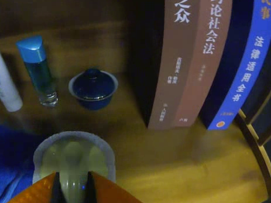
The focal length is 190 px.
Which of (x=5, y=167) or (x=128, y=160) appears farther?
(x=128, y=160)

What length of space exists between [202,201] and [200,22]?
231 millimetres

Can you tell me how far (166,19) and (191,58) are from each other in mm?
58

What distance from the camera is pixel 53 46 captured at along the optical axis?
0.324 m

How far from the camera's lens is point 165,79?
0.218m

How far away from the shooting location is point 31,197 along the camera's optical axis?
81 mm

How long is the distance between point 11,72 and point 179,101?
1.093 ft

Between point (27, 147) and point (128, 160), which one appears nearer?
point (27, 147)

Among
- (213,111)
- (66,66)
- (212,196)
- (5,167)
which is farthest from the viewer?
(66,66)

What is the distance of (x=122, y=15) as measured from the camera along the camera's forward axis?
0.308 metres

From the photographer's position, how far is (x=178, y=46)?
18.6 centimetres

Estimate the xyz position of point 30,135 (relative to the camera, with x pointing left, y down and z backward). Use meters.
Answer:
(0.128, 0.050, -0.208)

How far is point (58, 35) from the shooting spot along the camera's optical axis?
30.9 centimetres

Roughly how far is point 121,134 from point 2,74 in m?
0.214

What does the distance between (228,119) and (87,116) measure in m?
0.226

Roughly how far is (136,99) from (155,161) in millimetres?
132

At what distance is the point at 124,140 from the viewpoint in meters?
0.270

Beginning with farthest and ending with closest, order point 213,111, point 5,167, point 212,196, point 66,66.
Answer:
point 66,66 > point 213,111 > point 212,196 > point 5,167

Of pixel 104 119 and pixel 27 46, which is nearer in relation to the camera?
pixel 27 46

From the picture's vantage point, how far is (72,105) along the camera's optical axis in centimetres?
31.4

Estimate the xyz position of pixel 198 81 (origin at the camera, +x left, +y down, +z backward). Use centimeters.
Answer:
(-7.9, -2.6, -22.6)

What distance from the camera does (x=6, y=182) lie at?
0.511 feet

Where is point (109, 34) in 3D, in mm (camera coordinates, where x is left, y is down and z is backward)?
(41, -141, -331)
